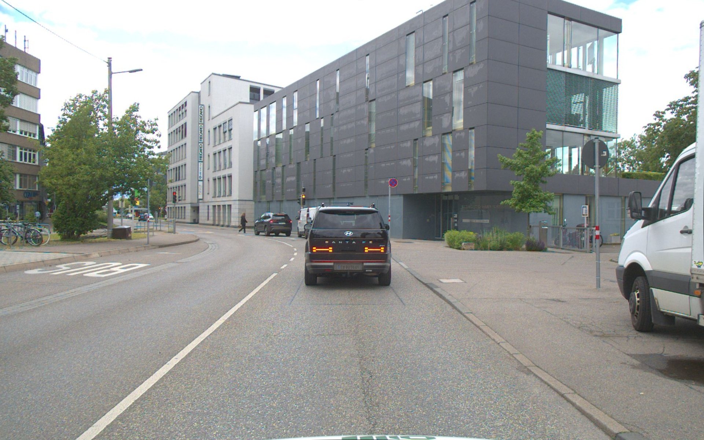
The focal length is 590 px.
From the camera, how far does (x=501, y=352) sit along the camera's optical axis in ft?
21.9

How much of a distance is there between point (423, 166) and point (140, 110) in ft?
53.2

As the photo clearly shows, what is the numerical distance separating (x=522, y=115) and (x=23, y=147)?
6862 centimetres

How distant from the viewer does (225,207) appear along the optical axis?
7920 centimetres

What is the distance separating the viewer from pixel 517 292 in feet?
36.5

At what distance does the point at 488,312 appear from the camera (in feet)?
30.1

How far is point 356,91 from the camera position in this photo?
43919mm

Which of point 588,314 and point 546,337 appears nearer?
point 546,337

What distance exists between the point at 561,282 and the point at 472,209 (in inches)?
922

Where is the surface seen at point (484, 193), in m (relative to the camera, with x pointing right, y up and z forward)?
(7.55, 1.29, 35.37)

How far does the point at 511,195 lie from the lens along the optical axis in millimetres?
33742

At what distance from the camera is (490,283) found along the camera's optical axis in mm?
12942

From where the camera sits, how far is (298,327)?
8161 millimetres

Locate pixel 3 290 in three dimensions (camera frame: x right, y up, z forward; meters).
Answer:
(-7.34, -1.46, 12.27)

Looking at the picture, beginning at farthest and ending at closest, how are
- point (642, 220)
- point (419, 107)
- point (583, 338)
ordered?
point (419, 107) → point (642, 220) → point (583, 338)

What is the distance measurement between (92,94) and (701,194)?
2869cm

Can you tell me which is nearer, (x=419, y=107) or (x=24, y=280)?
(x=24, y=280)

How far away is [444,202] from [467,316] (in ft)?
101

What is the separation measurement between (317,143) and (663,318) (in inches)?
1743

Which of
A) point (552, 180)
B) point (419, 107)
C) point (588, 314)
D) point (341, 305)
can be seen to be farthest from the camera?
point (419, 107)

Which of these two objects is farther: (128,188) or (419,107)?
(419,107)

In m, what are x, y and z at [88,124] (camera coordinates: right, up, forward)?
(-12.49, 4.07, 27.49)

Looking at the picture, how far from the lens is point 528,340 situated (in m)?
7.22
